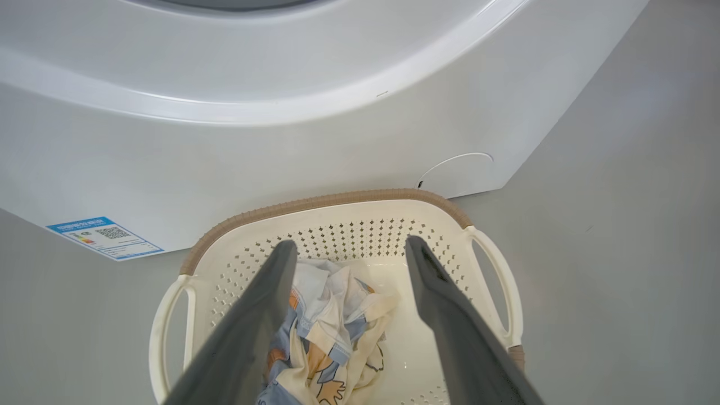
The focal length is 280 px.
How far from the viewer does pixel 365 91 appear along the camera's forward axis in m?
0.224

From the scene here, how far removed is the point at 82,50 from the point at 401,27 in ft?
0.659

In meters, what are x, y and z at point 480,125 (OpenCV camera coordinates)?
(0.124, -0.073, 0.284)

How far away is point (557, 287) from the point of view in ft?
1.206

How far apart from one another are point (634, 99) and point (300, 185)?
0.745 m

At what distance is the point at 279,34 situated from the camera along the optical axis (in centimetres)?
17.9

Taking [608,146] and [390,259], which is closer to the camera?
[390,259]

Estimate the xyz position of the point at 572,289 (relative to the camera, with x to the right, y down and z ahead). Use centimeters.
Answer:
(28.8, 12.6, 36.6)

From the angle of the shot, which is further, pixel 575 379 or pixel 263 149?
pixel 575 379

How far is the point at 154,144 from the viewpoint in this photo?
208mm

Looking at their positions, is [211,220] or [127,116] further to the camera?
[211,220]

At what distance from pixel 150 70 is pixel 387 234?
277 mm

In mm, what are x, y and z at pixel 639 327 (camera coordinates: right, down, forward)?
(364, 170, 340)

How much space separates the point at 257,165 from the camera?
0.847 ft

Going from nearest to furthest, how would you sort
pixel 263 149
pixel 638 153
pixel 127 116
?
1. pixel 127 116
2. pixel 263 149
3. pixel 638 153

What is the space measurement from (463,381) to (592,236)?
18.58 inches

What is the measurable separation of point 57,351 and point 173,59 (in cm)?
41.3

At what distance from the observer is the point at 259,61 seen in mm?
191

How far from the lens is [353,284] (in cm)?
32.6

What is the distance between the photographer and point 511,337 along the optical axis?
217 mm

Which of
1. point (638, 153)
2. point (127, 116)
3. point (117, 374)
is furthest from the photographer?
point (638, 153)

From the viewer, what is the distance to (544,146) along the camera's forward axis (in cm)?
49.7

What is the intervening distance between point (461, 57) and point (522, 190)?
320mm
